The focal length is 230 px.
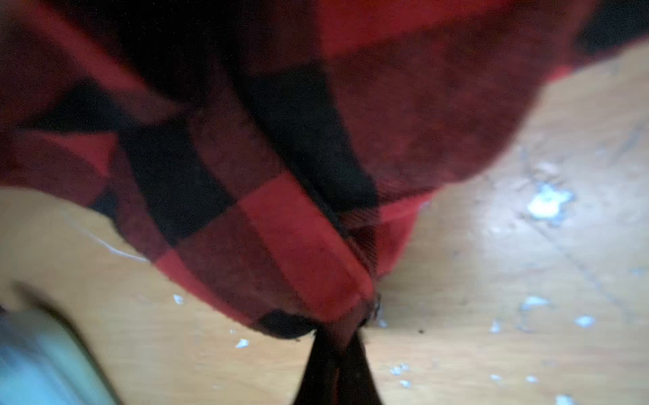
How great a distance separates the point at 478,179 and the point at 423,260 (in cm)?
3.1

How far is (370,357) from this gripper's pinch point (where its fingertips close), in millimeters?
29

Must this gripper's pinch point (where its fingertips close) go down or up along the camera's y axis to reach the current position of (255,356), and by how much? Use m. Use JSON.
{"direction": "down", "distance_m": 0.034}

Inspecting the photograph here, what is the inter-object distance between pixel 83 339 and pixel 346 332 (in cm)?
26.9

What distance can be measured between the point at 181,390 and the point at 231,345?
0.103 metres

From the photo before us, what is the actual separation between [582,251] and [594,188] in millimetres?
18

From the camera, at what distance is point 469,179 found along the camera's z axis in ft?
0.214

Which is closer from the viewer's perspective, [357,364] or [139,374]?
[357,364]

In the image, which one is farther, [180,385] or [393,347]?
[180,385]

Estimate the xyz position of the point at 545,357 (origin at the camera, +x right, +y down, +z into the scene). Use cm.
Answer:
(7.8, 5.2, 8.1)

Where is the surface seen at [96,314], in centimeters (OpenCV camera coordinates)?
(-17.9, 7.9, 17.4)

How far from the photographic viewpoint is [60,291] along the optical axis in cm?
17.6

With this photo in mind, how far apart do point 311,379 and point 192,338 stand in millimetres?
123

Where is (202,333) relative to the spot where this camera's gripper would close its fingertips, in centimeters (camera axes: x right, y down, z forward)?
(-7.8, 2.5, 4.7)

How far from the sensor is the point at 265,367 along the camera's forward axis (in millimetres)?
136

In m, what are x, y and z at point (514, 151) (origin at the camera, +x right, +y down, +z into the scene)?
(0.049, -0.013, 0.060)

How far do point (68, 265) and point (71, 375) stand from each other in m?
0.122

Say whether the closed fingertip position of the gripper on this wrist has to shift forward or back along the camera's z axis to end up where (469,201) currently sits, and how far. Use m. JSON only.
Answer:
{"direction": "back", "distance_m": 0.026}

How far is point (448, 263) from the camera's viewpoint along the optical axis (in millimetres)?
78

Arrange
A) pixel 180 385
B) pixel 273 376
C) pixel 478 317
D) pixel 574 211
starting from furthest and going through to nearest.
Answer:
pixel 180 385
pixel 273 376
pixel 478 317
pixel 574 211

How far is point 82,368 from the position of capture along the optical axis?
0.683ft

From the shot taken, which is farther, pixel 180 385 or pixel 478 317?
pixel 180 385

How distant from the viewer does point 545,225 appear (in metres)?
0.065

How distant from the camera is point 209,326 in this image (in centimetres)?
13.6

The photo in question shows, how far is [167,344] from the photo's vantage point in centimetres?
16.0

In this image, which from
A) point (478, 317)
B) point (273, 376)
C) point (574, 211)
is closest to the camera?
point (574, 211)

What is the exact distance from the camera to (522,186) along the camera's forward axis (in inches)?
2.47
